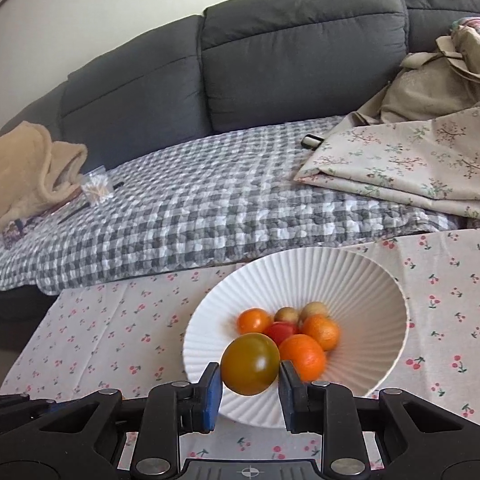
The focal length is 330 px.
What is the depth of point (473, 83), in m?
0.423
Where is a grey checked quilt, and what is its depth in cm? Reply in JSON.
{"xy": [217, 199], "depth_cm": 50.2}
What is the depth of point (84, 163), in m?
0.993
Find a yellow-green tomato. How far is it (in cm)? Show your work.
Location: (251, 358)
Edges: (250, 333), (250, 395)
Size in the image = 395 - 333 = 62 px
Real size ≈ 2.7 cm
Depth = focal length · real size / size in the image = 330 · 2.7 / 62 = 14.4 cm
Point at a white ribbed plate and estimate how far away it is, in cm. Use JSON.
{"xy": [363, 298], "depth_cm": 31.8}
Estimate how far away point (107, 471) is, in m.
0.052
